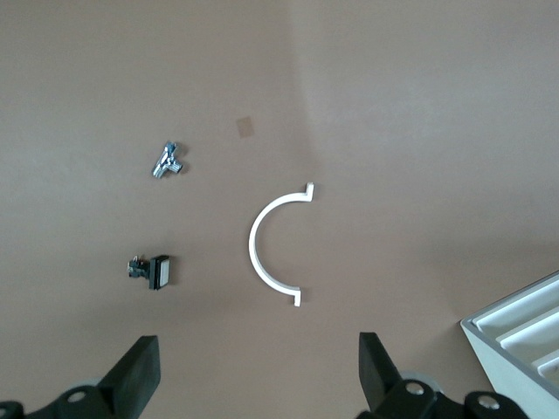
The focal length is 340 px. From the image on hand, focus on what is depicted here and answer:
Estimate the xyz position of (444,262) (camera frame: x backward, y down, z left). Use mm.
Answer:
(-562, 82, -270)

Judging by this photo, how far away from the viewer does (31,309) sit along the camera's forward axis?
55.8 cm

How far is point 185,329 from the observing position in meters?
0.566

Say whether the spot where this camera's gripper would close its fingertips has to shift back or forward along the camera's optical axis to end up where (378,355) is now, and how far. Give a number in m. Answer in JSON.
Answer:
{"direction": "back", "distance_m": 0.038}

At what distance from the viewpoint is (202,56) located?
0.521 metres

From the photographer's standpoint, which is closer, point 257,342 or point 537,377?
point 537,377

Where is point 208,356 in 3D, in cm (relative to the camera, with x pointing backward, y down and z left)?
(-57.1, 24.3, 12.5)

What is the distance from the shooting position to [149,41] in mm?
517

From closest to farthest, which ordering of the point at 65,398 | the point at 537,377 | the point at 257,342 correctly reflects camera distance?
the point at 65,398 < the point at 537,377 < the point at 257,342

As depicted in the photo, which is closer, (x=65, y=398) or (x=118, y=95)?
(x=65, y=398)

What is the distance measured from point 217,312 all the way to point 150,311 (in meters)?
0.111

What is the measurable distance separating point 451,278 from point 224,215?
15.38 inches

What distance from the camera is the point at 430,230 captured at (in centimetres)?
55.5

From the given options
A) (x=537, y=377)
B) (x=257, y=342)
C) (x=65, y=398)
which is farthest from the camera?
(x=257, y=342)

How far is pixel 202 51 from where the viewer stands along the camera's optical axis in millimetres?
520

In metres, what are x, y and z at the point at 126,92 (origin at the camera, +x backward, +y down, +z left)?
(-0.524, -0.189, 0.243)

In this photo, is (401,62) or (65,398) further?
(401,62)

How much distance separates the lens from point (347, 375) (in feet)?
1.903

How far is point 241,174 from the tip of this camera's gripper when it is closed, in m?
0.400

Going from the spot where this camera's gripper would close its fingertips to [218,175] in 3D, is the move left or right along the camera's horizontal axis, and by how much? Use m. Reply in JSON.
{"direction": "left", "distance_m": 0.091}

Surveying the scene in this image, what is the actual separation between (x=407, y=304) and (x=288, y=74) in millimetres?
423

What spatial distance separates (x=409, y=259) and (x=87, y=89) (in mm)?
581

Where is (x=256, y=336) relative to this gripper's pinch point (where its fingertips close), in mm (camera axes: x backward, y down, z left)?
(-405, 146, 33)

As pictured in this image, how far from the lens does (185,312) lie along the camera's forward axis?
0.563m

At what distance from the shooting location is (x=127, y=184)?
21.23 inches

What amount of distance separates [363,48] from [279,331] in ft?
1.564

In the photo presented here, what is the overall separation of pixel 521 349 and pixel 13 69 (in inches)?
34.09
